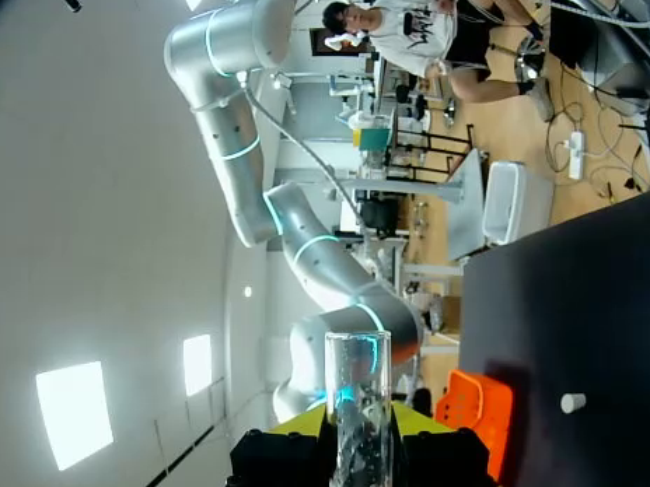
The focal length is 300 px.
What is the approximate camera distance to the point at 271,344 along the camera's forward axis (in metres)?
5.02

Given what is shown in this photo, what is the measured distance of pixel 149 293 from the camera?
2190 millimetres

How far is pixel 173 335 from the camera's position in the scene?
2507mm

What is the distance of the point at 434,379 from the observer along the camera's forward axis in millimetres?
2831

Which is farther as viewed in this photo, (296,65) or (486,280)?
(296,65)

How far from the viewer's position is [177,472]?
1976mm

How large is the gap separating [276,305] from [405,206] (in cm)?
292.3

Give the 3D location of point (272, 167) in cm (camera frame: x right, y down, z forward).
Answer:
(-105.0, -153.4, 574.2)

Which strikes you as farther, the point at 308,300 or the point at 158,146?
the point at 308,300

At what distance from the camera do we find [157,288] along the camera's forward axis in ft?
7.65

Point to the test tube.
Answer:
[356,469]

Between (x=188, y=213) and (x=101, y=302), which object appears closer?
(x=101, y=302)

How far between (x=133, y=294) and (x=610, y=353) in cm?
256.4

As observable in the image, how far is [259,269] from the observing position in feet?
16.94

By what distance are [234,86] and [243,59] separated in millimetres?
66

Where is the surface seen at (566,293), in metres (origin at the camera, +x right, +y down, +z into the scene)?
(0.296, 0.048, 0.275)

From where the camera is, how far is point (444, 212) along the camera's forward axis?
3.04 m

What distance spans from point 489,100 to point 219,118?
4.480 feet
